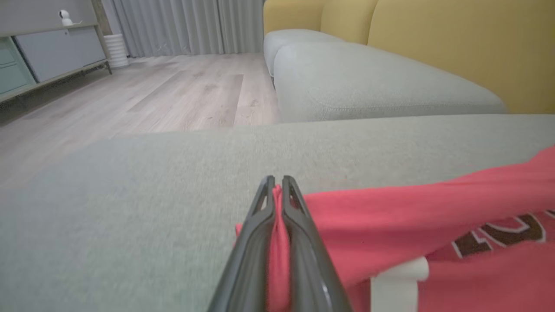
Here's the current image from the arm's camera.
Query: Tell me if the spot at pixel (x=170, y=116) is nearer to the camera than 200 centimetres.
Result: yes
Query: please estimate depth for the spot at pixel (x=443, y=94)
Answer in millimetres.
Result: 523 millimetres.
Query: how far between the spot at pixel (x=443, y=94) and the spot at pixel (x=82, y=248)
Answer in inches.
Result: Looks like 28.3 inches.
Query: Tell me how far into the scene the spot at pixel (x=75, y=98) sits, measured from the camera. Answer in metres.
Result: About 1.603 metres from the camera.
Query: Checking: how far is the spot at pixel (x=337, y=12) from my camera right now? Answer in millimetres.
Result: Looks like 1811 millimetres.
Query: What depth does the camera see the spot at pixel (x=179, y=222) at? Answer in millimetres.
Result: 171 millimetres or so.
